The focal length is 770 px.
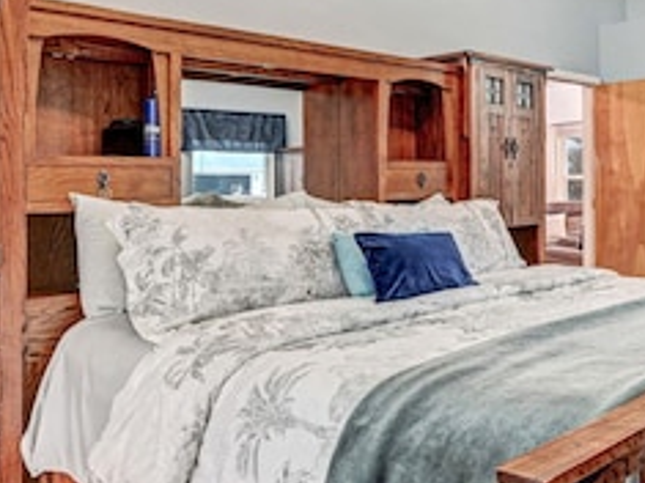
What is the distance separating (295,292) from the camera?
256 centimetres

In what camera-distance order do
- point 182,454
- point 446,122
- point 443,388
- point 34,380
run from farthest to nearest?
point 446,122 > point 34,380 > point 182,454 > point 443,388

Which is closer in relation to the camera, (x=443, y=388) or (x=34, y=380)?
(x=443, y=388)

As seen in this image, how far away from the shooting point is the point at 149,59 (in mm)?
3171

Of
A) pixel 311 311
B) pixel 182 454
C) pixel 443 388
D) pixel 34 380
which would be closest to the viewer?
pixel 443 388

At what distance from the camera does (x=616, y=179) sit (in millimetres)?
5106

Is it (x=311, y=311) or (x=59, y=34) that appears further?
(x=59, y=34)

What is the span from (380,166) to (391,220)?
0.69 metres

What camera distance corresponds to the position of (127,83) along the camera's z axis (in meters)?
3.33

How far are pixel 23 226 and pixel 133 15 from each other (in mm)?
864

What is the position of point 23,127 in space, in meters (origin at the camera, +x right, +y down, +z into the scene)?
(-0.87, -0.36, 2.68)

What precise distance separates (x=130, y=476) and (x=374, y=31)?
269 centimetres

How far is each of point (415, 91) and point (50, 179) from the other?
1.93 metres

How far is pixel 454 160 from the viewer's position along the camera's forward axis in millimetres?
3933

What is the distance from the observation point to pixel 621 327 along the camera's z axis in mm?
1884

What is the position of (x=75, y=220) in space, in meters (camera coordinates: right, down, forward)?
(-0.77, -0.08, 2.87)

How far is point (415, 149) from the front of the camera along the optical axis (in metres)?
4.17

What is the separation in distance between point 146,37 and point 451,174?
1597 mm

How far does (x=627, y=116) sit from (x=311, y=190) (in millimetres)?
2544

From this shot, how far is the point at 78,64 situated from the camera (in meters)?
3.25

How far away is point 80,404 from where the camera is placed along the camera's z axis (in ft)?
8.21

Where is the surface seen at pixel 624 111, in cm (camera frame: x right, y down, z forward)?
(211, -92, 505)

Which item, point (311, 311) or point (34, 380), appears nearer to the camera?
point (311, 311)
